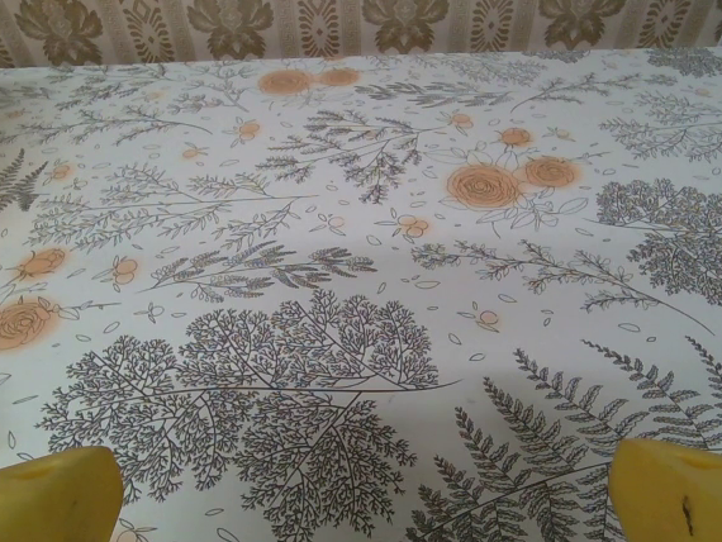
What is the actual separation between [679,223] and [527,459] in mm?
160

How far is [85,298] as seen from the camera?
0.231m

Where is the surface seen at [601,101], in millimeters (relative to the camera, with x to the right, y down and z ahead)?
(164, -115, 337)

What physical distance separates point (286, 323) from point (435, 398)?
0.072 metres

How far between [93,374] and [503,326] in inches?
6.82

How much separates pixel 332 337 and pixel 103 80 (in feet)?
1.020

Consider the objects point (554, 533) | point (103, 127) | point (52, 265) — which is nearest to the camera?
point (554, 533)

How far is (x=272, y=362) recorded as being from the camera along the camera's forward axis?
0.667 feet

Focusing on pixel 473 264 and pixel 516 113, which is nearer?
pixel 473 264

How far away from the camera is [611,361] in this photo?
19.9cm

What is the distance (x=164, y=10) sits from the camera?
0.395 m

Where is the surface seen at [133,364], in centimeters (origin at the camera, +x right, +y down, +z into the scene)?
(-9.5, 3.9, 20.5)

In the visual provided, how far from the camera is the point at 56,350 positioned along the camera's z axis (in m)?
0.211

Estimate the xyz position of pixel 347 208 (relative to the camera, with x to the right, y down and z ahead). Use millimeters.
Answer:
(-7, -34, 269)

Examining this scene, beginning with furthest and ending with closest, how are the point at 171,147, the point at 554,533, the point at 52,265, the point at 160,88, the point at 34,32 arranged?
1. the point at 34,32
2. the point at 160,88
3. the point at 171,147
4. the point at 52,265
5. the point at 554,533

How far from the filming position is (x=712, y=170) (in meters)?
0.282

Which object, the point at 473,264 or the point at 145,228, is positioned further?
the point at 145,228

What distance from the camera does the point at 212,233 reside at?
0.259 m

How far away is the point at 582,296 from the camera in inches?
8.74

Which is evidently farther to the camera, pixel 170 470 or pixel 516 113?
pixel 516 113

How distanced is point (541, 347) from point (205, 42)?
369 millimetres

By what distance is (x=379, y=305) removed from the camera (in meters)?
0.222
